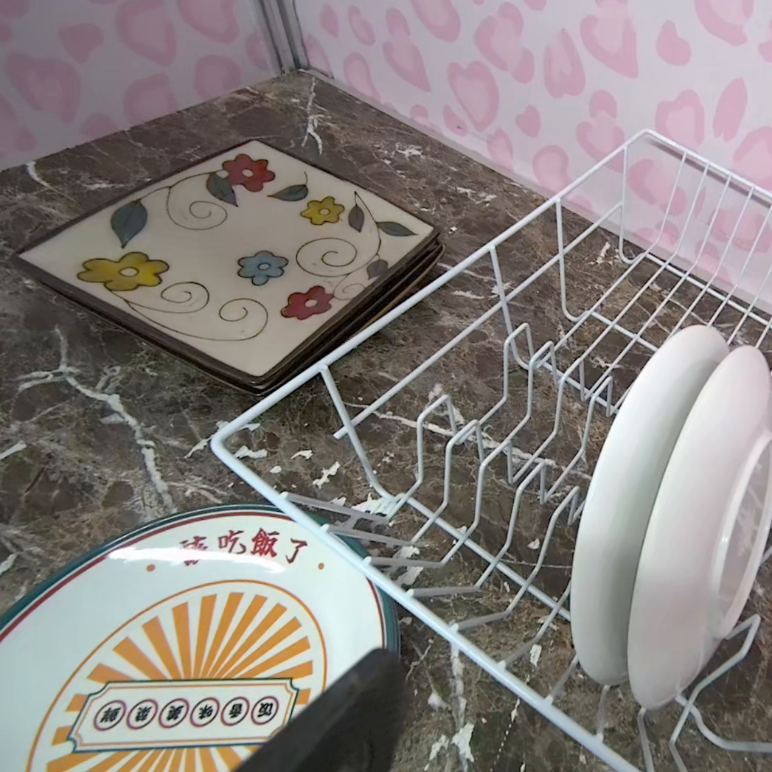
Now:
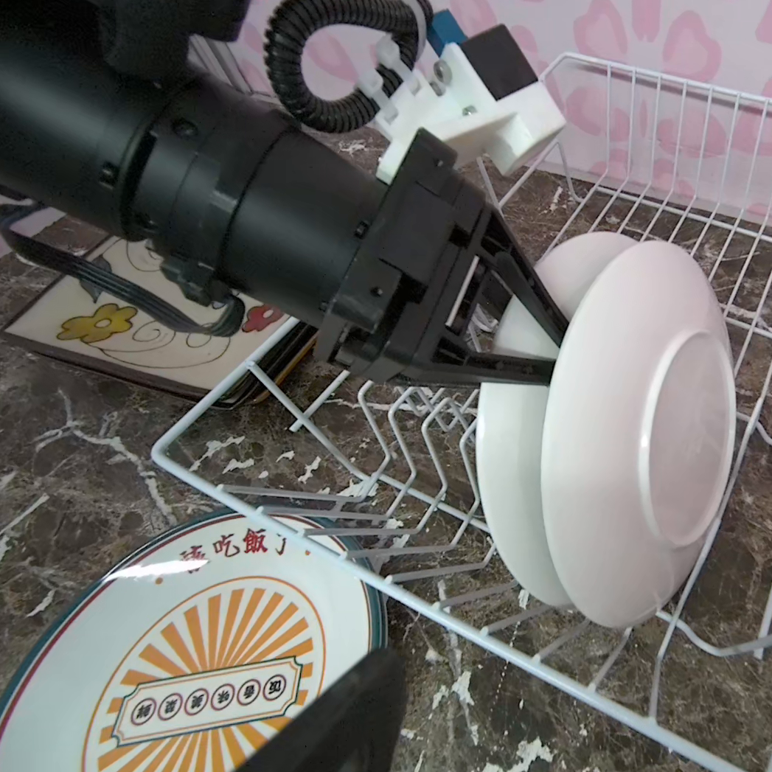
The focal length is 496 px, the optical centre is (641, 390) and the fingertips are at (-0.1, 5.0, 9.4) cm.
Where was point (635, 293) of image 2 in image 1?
[736, 396]
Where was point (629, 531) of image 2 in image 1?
[693, 619]
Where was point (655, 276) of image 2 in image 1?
[749, 382]
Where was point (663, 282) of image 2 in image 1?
[754, 388]
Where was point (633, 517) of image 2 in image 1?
[701, 606]
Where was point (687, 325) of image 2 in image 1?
[766, 430]
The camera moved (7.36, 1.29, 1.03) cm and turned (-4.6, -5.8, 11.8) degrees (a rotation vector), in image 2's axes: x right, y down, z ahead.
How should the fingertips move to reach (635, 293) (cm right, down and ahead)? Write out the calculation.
Same point in image 1: (736, 396)
Lens distortion: small
Without the rotation = (736, 396) rotated by (4.6, 5.8, -11.8) degrees = (784, 331)
Disparity in x = 784 - 635 = 149 px
Pixels from centre = 784 - 641 = 143 px
Depth = (focal length * move right - pixels from centre * move ahead) / disparity = (496 * 7.36 - 143 * 1.03) / 149 = (3650.56 - 147.29) / 149 = 3503.27 / 149 = 23.5 cm
Right of the camera: about -0.3 cm
Down from the camera: about -4.3 cm
From the fingertips = (right, down, depth) - fingertips = (-0.3, -4.3, 23.5) - (-0.1, 5.0, 9.4) = (-0.2, -9.3, 14.1) cm
Would closing now pinch that exact spot? no
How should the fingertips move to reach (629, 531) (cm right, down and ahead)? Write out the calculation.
Same point in image 1: (693, 619)
Lens distortion: small
Without the rotation = (693, 619) rotated by (4.6, 5.8, -11.8) degrees = (783, 556)
Disparity in x = 783 - 629 = 154 px
Pixels from centre = 783 - 641 = 142 px
Depth = (focal length * move right - pixels from centre * move ahead) / disparity = (496 * 7.36 - 142 * 1.03) / 154 = (3650.56 - 146.26) / 154 = 3504.3 / 154 = 22.8 cm
Right of the camera: about -0.6 cm
Down from the camera: about 6.1 cm
From the fingertips = (right, down, depth) - fingertips = (-0.6, 6.1, 22.8) - (-0.1, 5.0, 9.4) = (-0.5, 1.1, 13.4) cm
Would closing now pinch that exact spot? no
